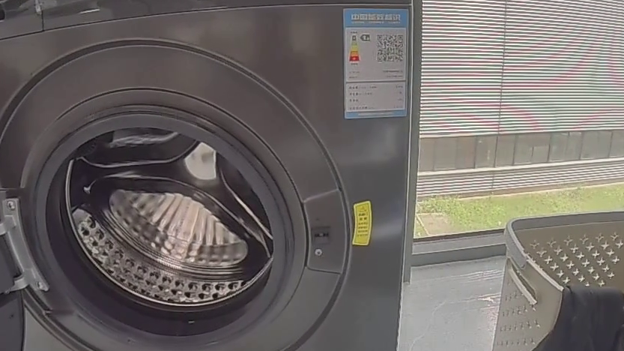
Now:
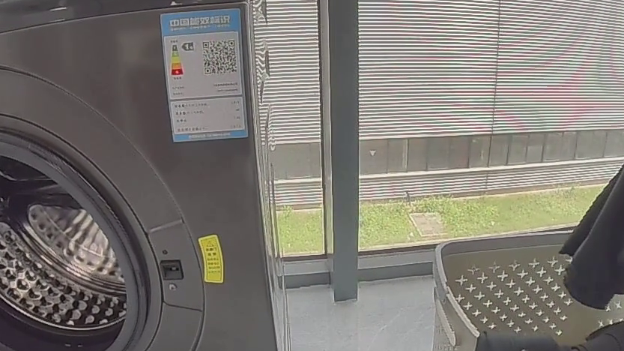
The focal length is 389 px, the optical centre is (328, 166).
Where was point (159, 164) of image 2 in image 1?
[326, 138]
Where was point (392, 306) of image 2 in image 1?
[443, 288]
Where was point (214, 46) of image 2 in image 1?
[386, 39]
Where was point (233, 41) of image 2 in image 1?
[402, 35]
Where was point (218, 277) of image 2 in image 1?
[365, 240]
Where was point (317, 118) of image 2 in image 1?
hidden
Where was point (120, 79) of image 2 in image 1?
[302, 62]
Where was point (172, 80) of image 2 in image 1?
[349, 65]
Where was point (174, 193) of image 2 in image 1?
[337, 164]
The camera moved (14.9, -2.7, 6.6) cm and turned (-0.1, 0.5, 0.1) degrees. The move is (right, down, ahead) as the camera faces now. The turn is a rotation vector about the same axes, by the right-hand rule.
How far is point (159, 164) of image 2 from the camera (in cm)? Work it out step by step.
Same point in image 1: (326, 138)
Lens distortion: too large to triangulate
Depth by eye ≈ 33.6 cm
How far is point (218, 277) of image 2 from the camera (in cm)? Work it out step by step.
Same point in image 1: (365, 240)
Lens distortion: small
Without the rotation = (365, 240) rotated by (0.1, -0.5, -0.1) degrees = (362, 239)
Disparity in x = 362 - 218 = 144 px
Pixels from centre = 362 - 328 = 34 px
Depth = (focal length × move right - pixels from centre × move ahead) / disparity = (389 × 14.9 - 34 × 6.6) / 144 = (5796.1 - 224.4) / 144 = 5571.7 / 144 = 38.7 cm
